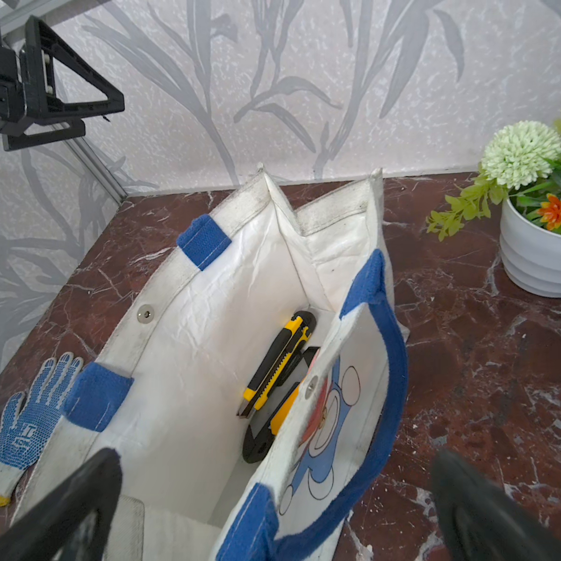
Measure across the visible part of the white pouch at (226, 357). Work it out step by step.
Real size ≈ 25.7 cm
Opposite edges: (128, 310), (394, 437)
Size in pixels = √((394 − 128)² + (437 − 310)²) = 295 px
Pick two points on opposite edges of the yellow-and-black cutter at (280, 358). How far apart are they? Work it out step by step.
Real size ≈ 15.0 cm
Opposite edges: (247, 416), (308, 311)
Size in pixels = √((308 − 247)² + (416 − 311)²) = 121 px
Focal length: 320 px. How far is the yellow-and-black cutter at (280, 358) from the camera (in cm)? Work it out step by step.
Distance from the camera = focal length × real size ÷ size in pixels = 320 × 15.0 ÷ 121 = 39.7 cm
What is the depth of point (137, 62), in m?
0.600
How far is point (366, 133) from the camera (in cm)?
56.9
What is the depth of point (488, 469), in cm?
30.7
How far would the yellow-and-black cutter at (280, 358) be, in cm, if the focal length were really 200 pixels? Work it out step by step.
Distance from the camera = focal length × real size ÷ size in pixels = 200 × 15.0 ÷ 121 = 24.8 cm
